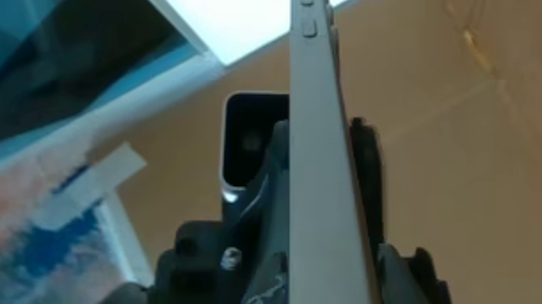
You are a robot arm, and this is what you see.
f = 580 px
what depth is the spot at pixel (507, 214) at
791mm
Please verify whether the lens is less than 500mm from the spot at pixel (541, 285). Return a boolean.
False
Would you say the spot at pixel (98, 9) or the spot at pixel (153, 217) is farther from the camera?
The spot at pixel (153, 217)
How far back from the lens is the spot at pixel (464, 296)?
791mm
What distance separates the spot at pixel (423, 130) from the camera?
840mm
